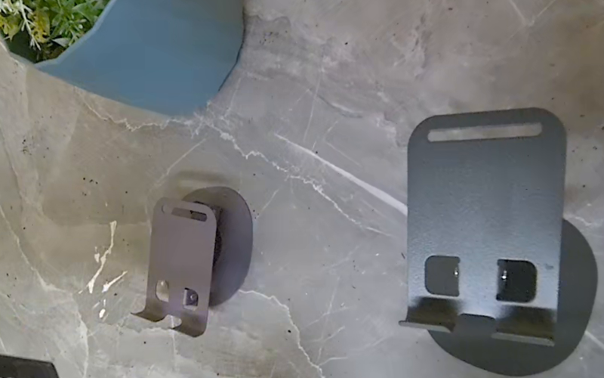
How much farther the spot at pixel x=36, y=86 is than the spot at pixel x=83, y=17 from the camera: 21 centimeters.
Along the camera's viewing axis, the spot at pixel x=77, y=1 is 31 centimeters out.
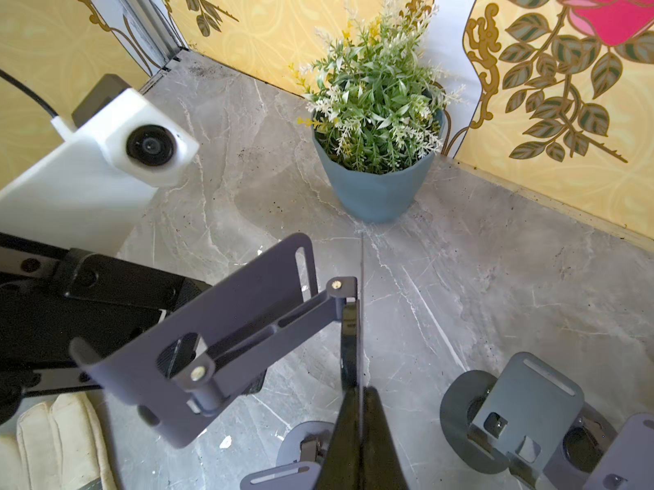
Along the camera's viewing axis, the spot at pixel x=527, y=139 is 33 centimeters out.
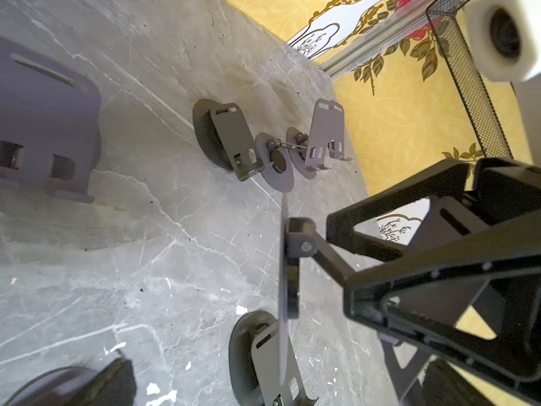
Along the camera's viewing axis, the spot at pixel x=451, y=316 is 12 centimeters out.
